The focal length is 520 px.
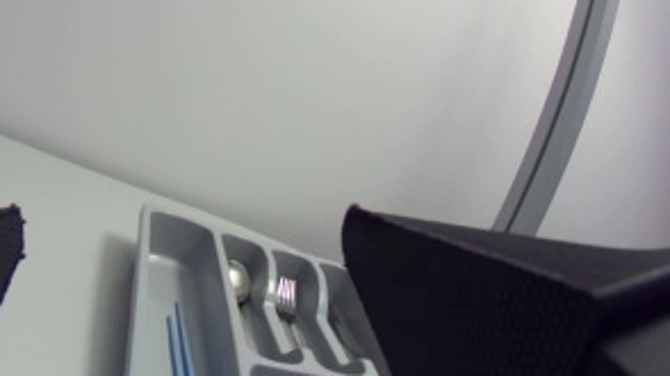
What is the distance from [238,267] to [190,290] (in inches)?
2.73

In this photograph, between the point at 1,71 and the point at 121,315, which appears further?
the point at 1,71

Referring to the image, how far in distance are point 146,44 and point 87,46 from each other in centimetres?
9.2

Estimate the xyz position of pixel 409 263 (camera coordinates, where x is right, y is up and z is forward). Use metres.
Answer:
(0.013, -0.013, 0.086)

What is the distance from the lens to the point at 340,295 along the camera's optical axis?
643 mm

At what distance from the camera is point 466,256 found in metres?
0.072

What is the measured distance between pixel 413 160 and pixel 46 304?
0.689 m

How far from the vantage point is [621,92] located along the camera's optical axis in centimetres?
106.0

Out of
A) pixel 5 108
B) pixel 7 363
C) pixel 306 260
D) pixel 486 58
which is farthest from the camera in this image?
pixel 486 58

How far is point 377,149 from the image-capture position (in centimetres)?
90.6

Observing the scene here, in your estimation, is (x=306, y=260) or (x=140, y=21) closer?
(x=306, y=260)

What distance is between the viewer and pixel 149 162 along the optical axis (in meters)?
0.779

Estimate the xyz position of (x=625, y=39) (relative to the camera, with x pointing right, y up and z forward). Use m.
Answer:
(0.687, 0.285, 1.023)

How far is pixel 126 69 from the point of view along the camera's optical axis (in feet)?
2.358

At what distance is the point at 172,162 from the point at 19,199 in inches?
11.64

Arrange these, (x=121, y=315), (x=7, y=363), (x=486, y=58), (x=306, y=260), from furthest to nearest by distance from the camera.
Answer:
(x=486, y=58) → (x=306, y=260) → (x=121, y=315) → (x=7, y=363)

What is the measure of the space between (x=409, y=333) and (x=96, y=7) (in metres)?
0.746

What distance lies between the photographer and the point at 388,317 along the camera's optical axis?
93 mm

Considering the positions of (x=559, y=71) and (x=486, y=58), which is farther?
(x=486, y=58)

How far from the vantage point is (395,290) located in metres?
0.091

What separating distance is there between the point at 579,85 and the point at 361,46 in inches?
14.32

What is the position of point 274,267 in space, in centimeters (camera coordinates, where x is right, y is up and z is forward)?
(-6.4, -8.9, 57.2)

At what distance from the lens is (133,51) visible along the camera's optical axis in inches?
28.08
